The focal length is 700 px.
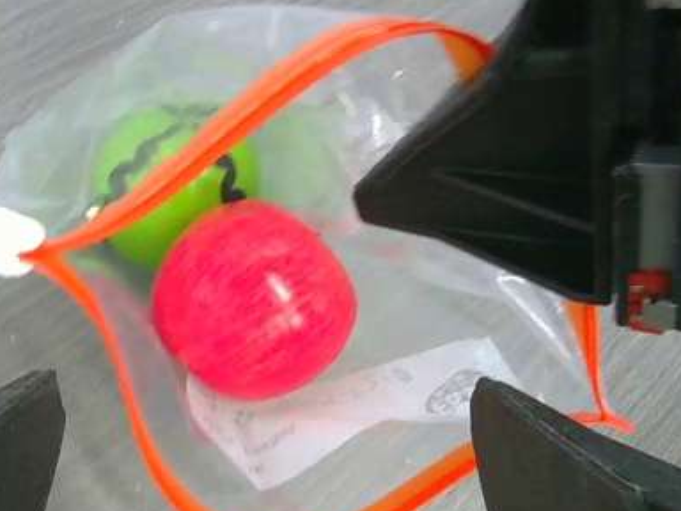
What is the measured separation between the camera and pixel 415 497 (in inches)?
7.70

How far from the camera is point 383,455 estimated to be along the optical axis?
0.38 metres

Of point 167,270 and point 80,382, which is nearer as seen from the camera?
point 167,270

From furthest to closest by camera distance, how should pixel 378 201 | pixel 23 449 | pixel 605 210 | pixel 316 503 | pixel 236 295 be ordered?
pixel 316 503 > pixel 236 295 > pixel 378 201 > pixel 605 210 > pixel 23 449

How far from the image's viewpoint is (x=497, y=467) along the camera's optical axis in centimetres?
13.2

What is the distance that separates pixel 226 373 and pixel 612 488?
0.634ft

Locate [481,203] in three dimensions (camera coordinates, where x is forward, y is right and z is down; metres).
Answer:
(0.192, 0.037, -0.014)

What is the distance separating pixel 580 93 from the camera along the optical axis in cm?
15.3

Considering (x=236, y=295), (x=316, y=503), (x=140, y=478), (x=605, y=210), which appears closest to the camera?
(x=605, y=210)

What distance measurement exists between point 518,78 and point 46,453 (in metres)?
0.12

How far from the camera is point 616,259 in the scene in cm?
15.9

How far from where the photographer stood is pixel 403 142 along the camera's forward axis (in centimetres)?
19.9

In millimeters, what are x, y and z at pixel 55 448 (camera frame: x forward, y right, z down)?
(136, -59, 40)

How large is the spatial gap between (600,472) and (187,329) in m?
0.19

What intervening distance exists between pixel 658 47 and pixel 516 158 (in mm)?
51

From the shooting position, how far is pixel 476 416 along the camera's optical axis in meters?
0.15

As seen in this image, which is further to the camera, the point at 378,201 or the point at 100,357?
the point at 100,357

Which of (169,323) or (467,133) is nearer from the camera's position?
(467,133)

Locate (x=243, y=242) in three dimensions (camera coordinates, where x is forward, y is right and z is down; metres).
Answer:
(0.264, -0.037, -0.005)

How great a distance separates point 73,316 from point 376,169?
8.45 inches

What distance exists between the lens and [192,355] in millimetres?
267

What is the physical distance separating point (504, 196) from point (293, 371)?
0.400ft

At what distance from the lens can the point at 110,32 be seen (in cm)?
41.9
